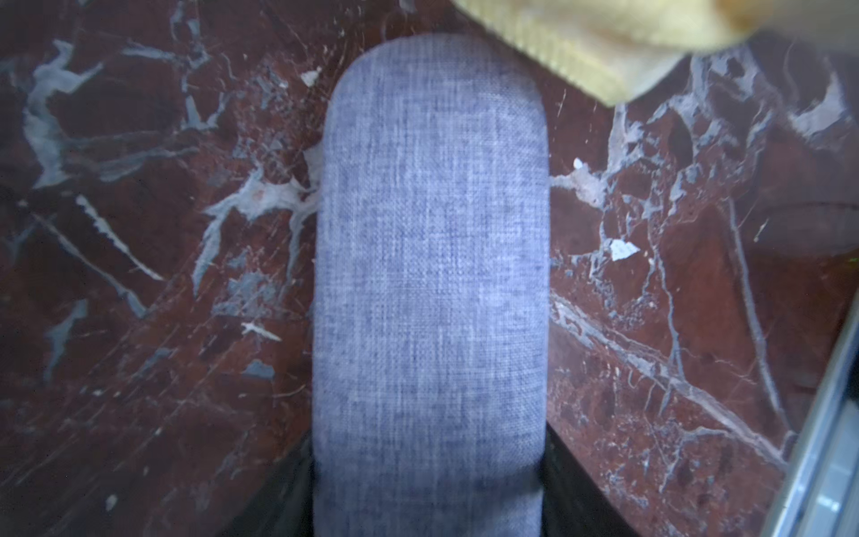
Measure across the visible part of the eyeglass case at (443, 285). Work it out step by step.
Actual size ≈ 5.9 cm
Edges: (315, 284), (548, 286)
Size in the image = √((548 − 315)² + (286 − 284)²) = 233 px
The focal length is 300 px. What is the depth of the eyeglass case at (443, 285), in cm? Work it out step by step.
Depth = focal length × actual size / size in the image = 300 × 5.9 / 233 = 7.6 cm
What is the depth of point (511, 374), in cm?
7.1
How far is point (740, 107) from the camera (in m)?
0.173
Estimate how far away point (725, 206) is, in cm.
16.4
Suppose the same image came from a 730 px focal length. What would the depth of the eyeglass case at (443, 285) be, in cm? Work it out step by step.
Depth = focal length × actual size / size in the image = 730 × 5.9 / 233 = 18.5 cm
